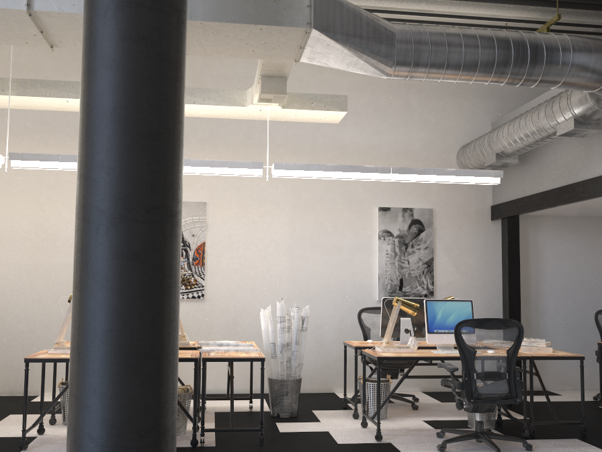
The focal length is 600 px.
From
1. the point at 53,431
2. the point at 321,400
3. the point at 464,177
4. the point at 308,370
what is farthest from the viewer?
the point at 308,370

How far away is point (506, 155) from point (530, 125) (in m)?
0.77

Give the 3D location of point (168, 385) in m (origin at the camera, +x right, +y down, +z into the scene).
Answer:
(-0.64, 0.77, 2.86)

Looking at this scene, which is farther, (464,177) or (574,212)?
(574,212)

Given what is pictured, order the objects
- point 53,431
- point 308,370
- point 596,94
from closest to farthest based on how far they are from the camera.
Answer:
point 596,94, point 53,431, point 308,370

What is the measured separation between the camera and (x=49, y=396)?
680 centimetres

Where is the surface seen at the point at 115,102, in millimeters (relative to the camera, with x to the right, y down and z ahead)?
(-885, -587, 2827)

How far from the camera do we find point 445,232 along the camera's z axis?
7.77 metres

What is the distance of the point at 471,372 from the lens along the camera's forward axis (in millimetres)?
4797

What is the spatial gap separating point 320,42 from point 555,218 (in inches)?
206

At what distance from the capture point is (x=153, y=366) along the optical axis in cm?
278

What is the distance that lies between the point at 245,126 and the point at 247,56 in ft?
10.2

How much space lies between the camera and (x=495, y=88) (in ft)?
26.5

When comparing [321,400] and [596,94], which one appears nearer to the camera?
[596,94]

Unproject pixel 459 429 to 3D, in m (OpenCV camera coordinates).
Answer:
(1.36, 1.75, 5.12)

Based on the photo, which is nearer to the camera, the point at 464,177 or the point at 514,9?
the point at 464,177

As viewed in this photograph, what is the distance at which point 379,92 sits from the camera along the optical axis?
782 cm

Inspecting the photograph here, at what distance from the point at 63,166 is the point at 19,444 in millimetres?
2493

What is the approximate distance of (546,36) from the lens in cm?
434

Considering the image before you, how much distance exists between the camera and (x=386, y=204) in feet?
25.2

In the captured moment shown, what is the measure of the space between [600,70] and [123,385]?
12.8ft

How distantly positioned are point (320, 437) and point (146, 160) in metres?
3.31

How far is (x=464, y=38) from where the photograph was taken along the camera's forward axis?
4206mm
